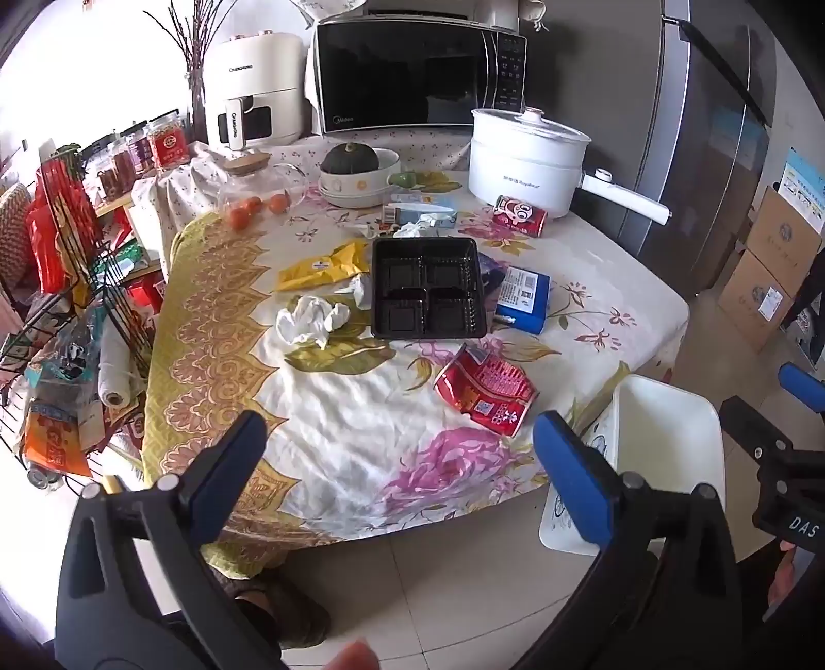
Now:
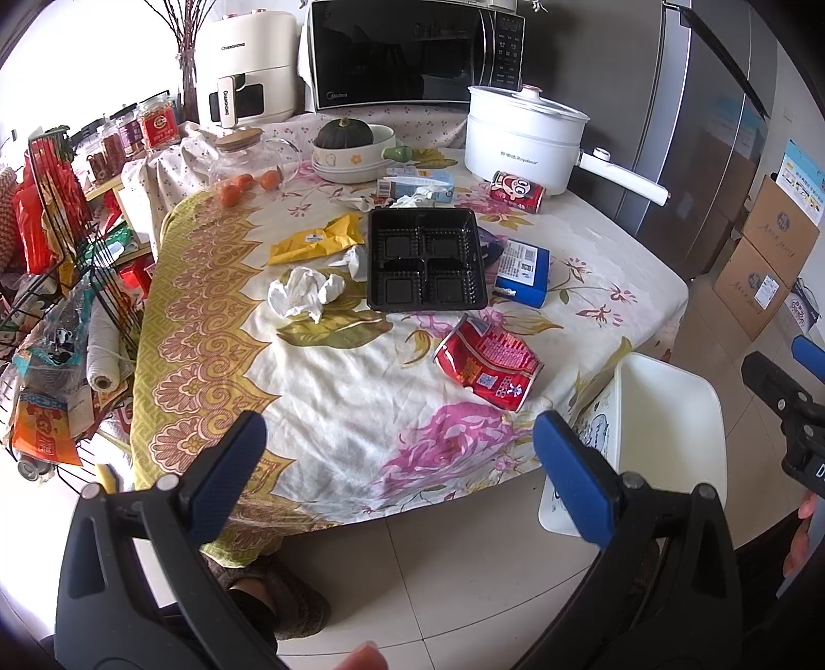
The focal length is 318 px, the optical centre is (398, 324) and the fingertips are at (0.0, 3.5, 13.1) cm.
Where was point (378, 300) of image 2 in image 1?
[382, 328]
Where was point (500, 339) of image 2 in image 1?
[498, 367]
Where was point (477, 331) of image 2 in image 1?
[475, 360]
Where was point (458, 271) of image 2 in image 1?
[459, 299]
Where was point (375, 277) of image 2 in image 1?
[378, 305]
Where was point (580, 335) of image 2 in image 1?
[578, 361]
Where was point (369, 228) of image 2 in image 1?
[373, 256]
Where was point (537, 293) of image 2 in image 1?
[536, 320]
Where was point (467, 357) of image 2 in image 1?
[465, 385]
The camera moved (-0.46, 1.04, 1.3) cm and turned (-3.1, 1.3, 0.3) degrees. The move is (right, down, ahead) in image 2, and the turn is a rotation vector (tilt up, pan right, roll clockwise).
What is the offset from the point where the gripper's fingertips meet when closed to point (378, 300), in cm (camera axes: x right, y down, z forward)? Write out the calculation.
In image 1: (382, 328)
Lens distortion: small
Without the rotation = (382, 328) rotated by (3.1, -1.3, -0.3) degrees = (375, 311)
Disparity in y = 311 - 300 = 11 px
Pixels from centre = 311 - 324 = -13 px
Depth = (focal length * move down - pixels from centre * move ahead) / disparity = (318 * 1.04 - (-13) * 1.3) / 11 = (330.72 - (-16.9)) / 11 = 347.62 / 11 = 31.6 cm
Right of the camera = (x - centre x) * depth / focal length = (378 - 398) * 31.6 / 318 = -2.0 cm
Down from the camera = (y - centre y) * depth / focal length = (300 - 324) * 31.6 / 318 = -2.4 cm
Offset = (right, down, depth) - fingertips = (-2.0, -2.4, 31.6) - (0.0, 3.5, 13.1) = (-2.0, -5.9, 18.5) cm
Would closing now pinch that exact spot? no
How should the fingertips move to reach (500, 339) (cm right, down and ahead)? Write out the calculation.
In image 1: (498, 367)
Lens distortion: small
Without the rotation = (498, 367) rotated by (3.1, -1.3, -0.3) degrees = (490, 349)
Disparity in x = 490 - 500 = -10 px
Pixels from centre = 490 - 398 = 92 px
Depth = (focal length * move right - pixels from centre * move ahead) / disparity = (318 * (-0.46) - 92 * 1.3) / (-10) = (-146.28 - 119.6) / (-10) = -265.88 / (-10) = 26.6 cm
Right of the camera: about 8.8 cm
Down from the camera: about 1.3 cm
Offset = (right, down, depth) - fingertips = (8.8, 1.3, 26.6) - (0.0, 3.5, 13.1) = (8.8, -2.2, 13.5) cm
Would closing now pinch that exact spot? no
